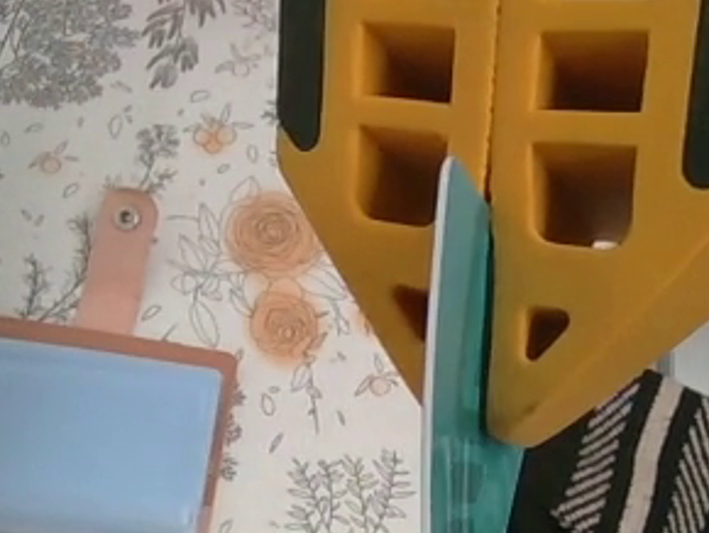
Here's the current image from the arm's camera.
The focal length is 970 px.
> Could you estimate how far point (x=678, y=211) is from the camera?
Approximately 9.2 cm.
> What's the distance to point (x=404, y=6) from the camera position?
Looks like 10.1 cm.
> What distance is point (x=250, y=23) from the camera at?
Roughly 44.9 cm.
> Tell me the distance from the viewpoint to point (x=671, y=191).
9.2 cm or so.
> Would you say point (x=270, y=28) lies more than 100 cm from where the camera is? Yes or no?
No.
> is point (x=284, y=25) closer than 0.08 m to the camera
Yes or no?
No.
